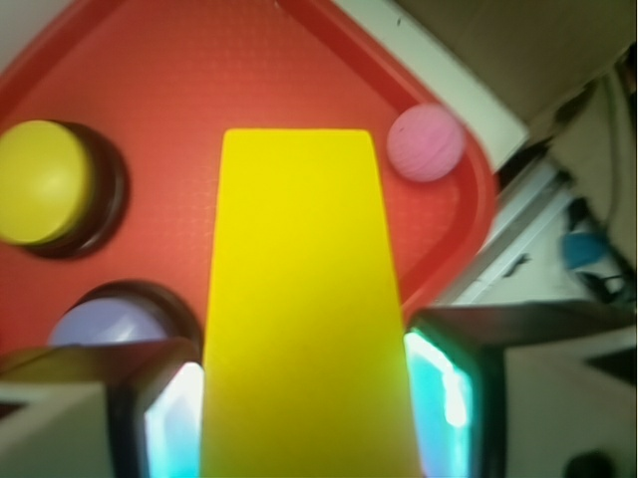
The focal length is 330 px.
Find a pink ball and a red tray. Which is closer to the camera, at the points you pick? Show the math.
Pink ball: pixel (426, 136), depth ≈ 16.9 cm
Red tray: pixel (160, 75), depth ≈ 20.3 cm
Compare the depths: 16.9 < 20.3
Closer to the camera: pink ball
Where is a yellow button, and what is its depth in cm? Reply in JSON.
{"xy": [45, 161], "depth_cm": 16.5}
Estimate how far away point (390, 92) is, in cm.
19.6
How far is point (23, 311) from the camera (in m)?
0.191
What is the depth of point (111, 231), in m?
0.195
